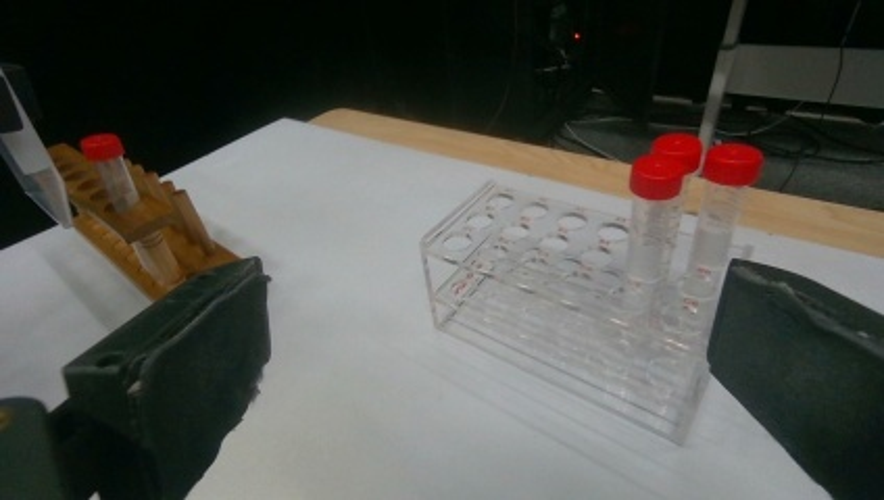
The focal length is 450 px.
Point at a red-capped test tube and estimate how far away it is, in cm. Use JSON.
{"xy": [732, 169], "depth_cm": 18.5}
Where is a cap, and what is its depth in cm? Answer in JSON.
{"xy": [99, 146], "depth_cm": 28.2}
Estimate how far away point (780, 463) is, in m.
0.21
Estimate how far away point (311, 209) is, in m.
0.45
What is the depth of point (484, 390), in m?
0.26
